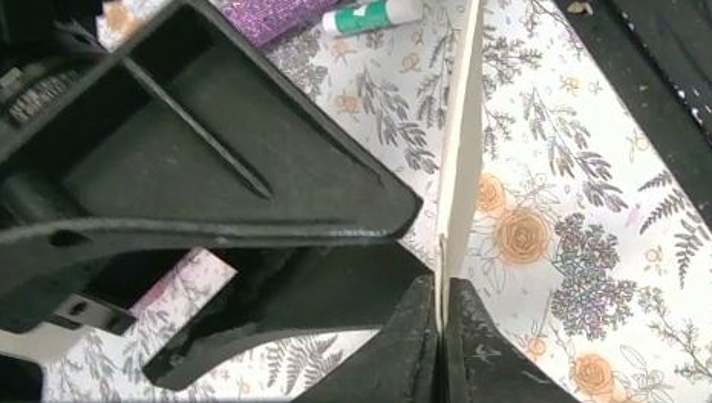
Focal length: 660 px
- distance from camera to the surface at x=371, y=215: 15.5 centimetres
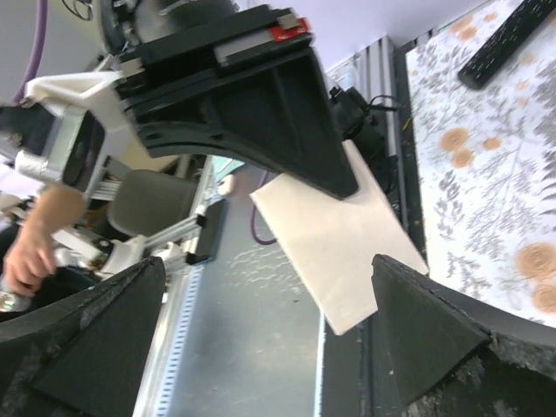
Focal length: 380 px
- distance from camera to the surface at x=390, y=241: 21.2 centimetres
